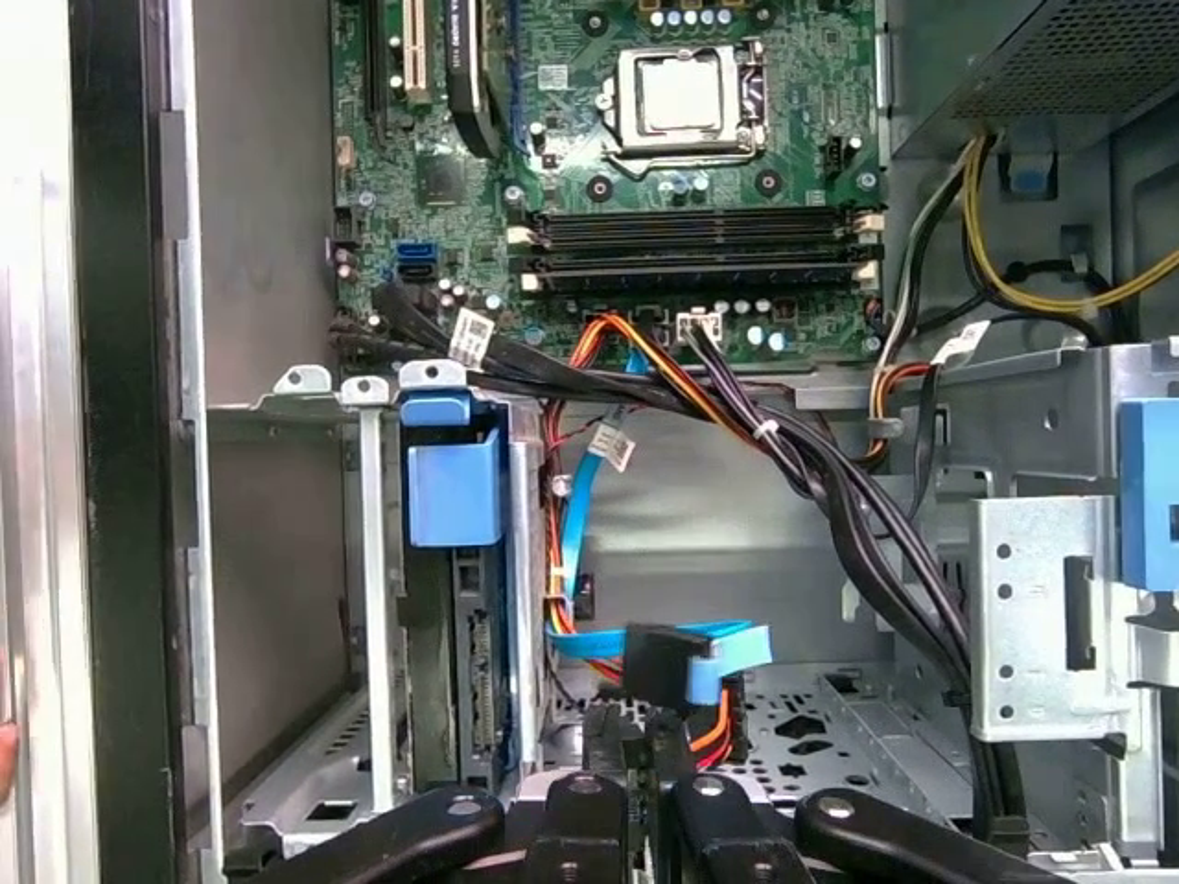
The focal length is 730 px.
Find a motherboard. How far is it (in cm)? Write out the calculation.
Position in the image: (555, 164)
Edge pixels: (336, 185), (881, 185)
Apparent size = 881 − 336 = 545 px
Physical size ≈ 24.4 cm
Distance = focal length × physical size ÷ apparent size = 730 × 24.4 ÷ 545 = 32.7 cm
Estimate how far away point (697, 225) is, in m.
0.32
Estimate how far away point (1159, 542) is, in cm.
17.0
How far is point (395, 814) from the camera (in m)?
0.10
